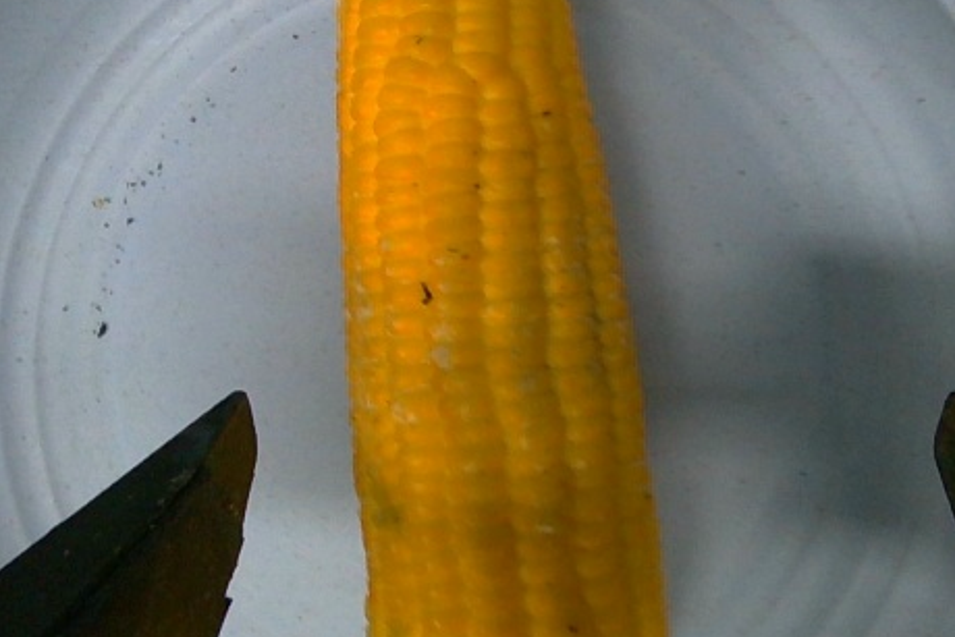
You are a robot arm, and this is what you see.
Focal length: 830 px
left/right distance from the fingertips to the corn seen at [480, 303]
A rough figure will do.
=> left: 12 mm
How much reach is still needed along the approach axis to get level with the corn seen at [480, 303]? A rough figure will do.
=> roughly 23 mm
